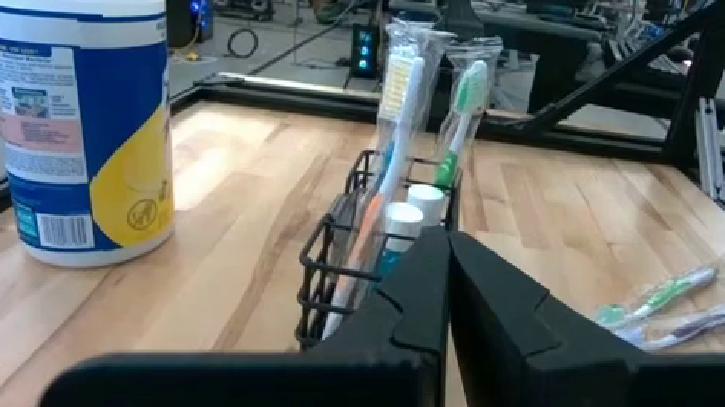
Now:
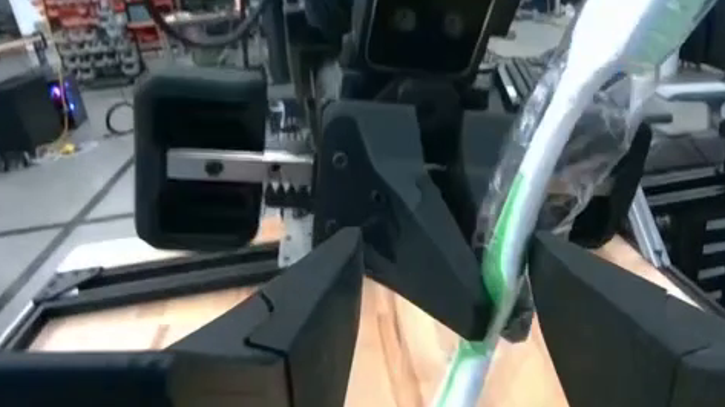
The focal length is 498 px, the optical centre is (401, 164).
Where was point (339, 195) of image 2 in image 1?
moved
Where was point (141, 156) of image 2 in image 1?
moved
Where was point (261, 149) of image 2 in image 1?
moved
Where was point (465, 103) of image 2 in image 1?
moved
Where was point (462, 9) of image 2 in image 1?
moved
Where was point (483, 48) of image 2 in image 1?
moved
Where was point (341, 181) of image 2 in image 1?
moved
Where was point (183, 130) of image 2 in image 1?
moved
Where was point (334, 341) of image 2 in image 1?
on the gripper
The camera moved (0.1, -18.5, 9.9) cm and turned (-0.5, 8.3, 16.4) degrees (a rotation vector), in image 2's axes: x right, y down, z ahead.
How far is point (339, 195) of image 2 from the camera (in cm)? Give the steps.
In image 1: it moved, so can't triangulate
Estimated depth ≈ 16.9 cm
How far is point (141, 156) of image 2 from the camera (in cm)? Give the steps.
In image 1: it moved, so can't triangulate
Estimated depth ≈ 16.3 cm
